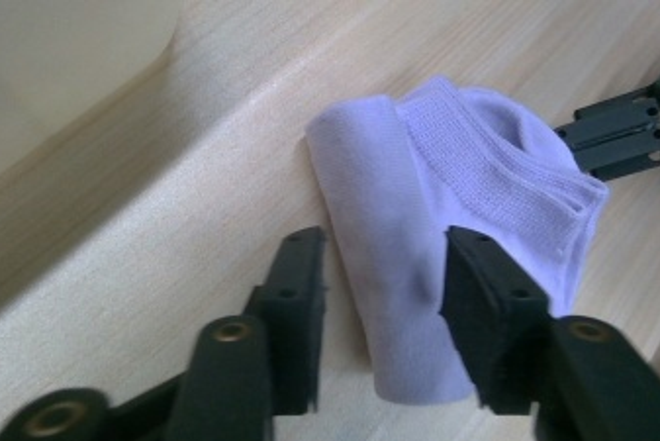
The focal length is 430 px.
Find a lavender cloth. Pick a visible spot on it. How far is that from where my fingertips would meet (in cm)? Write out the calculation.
Where the fingertips would meet: pixel (379, 263), depth ≈ 11.4 cm
Lavender cloth: pixel (441, 159), depth ≈ 13.3 cm
Forward = object depth - fingertip depth = 13.3 - 11.4 = 1.9 cm
Right of the fingertips ≈ 2.1 cm
Down from the fingertips ≈ -3.1 cm
Distance = √(forward² + right² + down²) = √(1.9² + 2.1² + (-3.1)²) = 4.2 cm
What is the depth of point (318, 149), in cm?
12.7
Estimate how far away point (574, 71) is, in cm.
18.4
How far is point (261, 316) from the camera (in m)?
0.072
